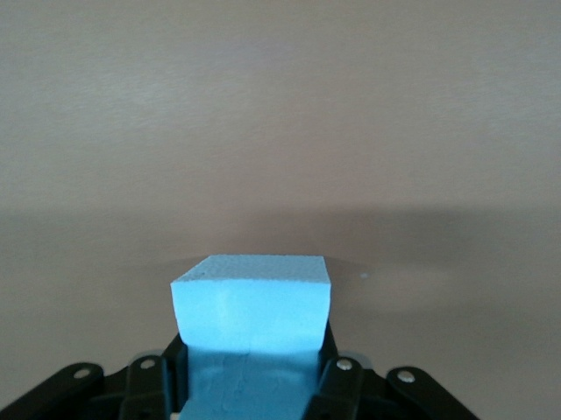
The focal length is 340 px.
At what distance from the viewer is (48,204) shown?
181 mm

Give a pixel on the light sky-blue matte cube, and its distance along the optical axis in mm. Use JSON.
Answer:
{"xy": [252, 298], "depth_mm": 121}

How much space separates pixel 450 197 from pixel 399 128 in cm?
4.5

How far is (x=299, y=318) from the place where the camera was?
0.122m

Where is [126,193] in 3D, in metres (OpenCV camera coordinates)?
(-0.083, -0.009, 0.179)

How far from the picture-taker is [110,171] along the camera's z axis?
0.178m

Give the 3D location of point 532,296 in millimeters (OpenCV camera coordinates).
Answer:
(135, 46, 181)

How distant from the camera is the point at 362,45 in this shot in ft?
0.544

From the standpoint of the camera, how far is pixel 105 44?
16.9cm

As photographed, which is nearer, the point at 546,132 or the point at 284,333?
the point at 284,333

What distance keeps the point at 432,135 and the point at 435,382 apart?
117 millimetres

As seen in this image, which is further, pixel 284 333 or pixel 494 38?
pixel 494 38

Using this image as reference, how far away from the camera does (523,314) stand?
0.599ft

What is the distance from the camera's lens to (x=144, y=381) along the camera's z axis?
0.106 m

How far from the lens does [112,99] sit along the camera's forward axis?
0.566ft

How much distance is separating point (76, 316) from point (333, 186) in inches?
6.32

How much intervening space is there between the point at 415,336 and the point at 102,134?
20.0 cm

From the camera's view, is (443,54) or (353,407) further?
(443,54)
